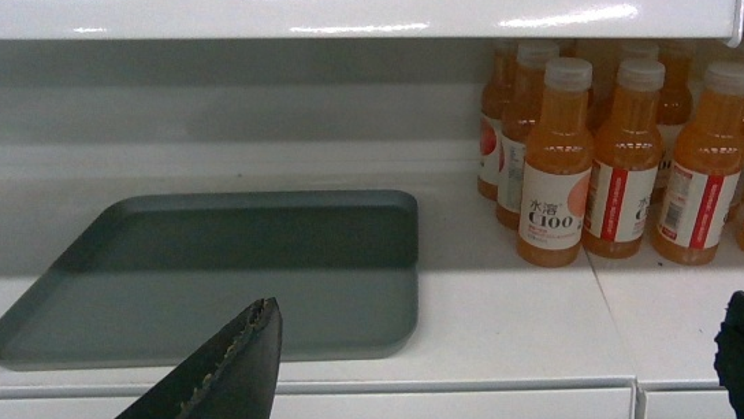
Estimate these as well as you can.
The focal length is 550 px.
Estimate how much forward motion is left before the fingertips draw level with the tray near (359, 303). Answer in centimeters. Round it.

Approximately 29 centimeters.

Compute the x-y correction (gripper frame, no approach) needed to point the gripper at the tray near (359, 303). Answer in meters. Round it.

0.09 meters left, 0.26 meters down.

